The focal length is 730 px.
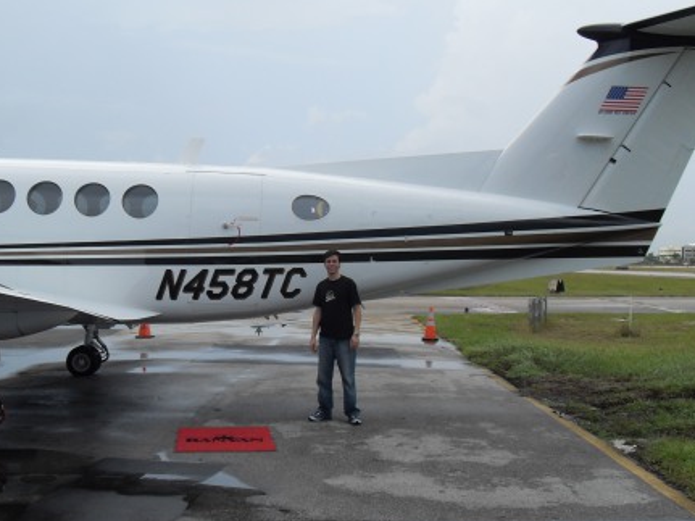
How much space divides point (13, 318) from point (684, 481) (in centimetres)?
661

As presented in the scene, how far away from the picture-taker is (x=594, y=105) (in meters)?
8.88

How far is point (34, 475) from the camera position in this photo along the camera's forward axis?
6232 mm

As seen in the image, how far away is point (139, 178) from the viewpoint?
8839 mm

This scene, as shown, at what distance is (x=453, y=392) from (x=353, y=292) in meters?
2.90

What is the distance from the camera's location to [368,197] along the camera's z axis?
889 cm

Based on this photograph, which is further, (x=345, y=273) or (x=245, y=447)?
(x=345, y=273)

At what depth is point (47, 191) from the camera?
8.65 meters

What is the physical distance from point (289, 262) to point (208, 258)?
98 cm

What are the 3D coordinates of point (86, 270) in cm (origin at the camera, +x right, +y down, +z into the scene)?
(-315, 12, 866)

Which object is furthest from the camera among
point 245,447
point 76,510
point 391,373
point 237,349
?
point 237,349

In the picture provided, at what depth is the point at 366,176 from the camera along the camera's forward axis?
9.44 meters

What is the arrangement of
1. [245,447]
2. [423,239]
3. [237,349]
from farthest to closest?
[237,349] > [423,239] > [245,447]

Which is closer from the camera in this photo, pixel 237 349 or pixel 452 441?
pixel 452 441

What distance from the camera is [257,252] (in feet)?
28.9

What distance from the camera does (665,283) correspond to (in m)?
52.7

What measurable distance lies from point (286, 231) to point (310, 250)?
377 millimetres

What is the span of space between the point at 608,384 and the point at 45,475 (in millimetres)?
8099

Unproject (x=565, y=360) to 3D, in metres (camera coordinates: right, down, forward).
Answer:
(3.83, 1.76, 12.91)

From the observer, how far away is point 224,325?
2118cm

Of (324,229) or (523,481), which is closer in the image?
(523,481)

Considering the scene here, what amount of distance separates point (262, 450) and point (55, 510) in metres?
2.28

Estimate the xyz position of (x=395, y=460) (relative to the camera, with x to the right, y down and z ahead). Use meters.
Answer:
(0.46, 1.91, 6.90)
